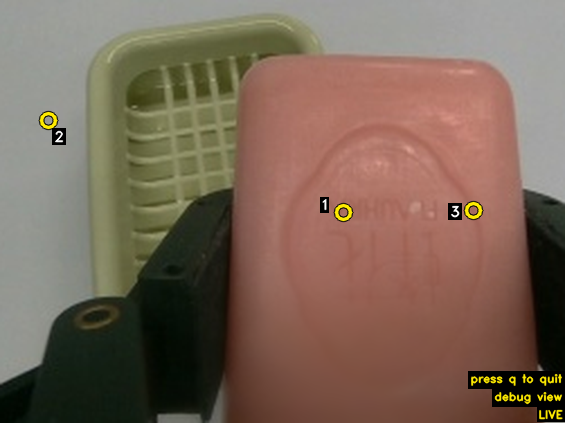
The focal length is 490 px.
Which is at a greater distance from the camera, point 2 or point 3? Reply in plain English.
Looks like point 2.

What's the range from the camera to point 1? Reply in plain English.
Somewhere near 79 mm.

